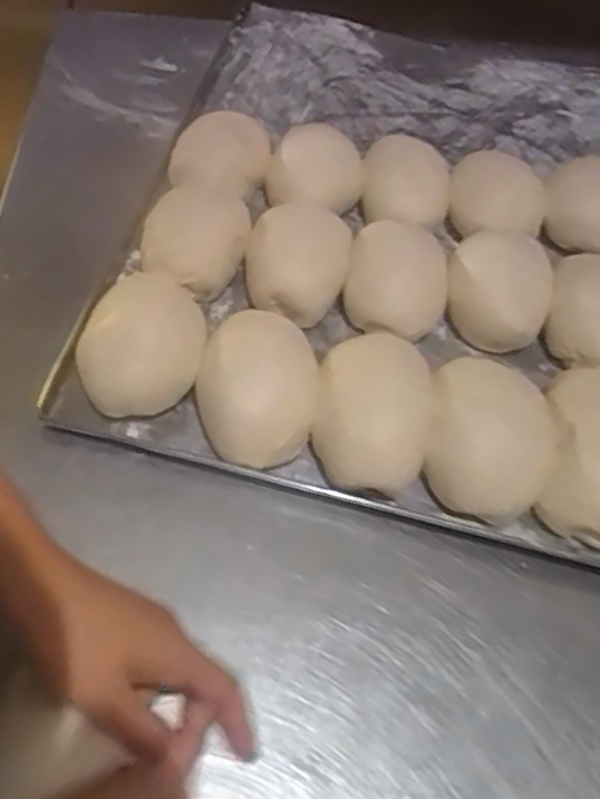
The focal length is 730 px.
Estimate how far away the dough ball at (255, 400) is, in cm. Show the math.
Endpoints: (255, 310), (255, 470)
Real size ≈ 12.0 cm
Size in pixels = 470 - 310 = 160 px
Depth = focal length × real size / size in pixels = 730 × 12.0 / 160 = 54.8 cm
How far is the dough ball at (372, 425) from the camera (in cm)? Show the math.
Endpoints: (377, 332), (377, 493)
Real size ≈ 12.0 cm
Size in pixels = 493 - 332 = 161 px
Depth = focal length × real size / size in pixels = 730 × 12.0 / 161 = 54.4 cm
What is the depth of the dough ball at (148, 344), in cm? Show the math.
Endpoints: (139, 271), (139, 418)
Real size ≈ 11.3 cm
Size in pixels = 418 - 271 = 147 px
Depth = focal length × real size / size in pixels = 730 × 11.3 / 147 = 56.1 cm
